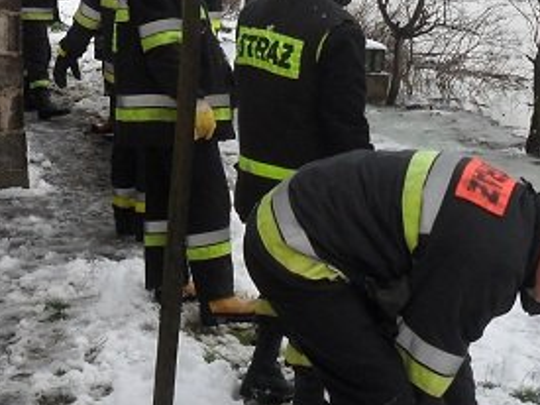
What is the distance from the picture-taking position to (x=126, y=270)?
17.4 ft

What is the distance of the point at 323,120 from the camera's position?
3.85m

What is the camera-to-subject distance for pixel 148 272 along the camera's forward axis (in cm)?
493

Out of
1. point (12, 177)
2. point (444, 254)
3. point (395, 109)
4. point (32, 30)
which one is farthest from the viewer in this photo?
point (395, 109)

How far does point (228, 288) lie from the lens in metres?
4.74

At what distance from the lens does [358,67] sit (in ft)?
12.4

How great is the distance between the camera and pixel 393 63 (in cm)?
1364

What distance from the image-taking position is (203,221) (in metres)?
4.60

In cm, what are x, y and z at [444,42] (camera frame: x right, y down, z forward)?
(247, -226, 1397)

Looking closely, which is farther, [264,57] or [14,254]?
[14,254]

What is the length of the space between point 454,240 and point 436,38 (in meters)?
11.7

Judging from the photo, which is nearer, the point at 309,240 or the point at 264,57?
the point at 309,240

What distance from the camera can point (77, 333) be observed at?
14.9ft

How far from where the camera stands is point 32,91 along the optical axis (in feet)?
31.6

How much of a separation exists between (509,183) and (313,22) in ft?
4.38

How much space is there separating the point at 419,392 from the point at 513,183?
0.64 m

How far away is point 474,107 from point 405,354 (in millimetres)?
11606

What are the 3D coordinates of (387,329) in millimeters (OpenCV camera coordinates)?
(331, 351, 2844)

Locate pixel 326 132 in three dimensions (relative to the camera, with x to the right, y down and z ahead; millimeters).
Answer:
(221, -270, 3853)

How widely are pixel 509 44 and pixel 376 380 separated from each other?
42.8 feet

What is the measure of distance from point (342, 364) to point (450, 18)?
11868 mm

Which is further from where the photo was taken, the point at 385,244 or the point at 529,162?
the point at 529,162

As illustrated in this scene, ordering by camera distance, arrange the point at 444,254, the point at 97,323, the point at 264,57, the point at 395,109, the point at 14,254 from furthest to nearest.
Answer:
1. the point at 395,109
2. the point at 14,254
3. the point at 97,323
4. the point at 264,57
5. the point at 444,254
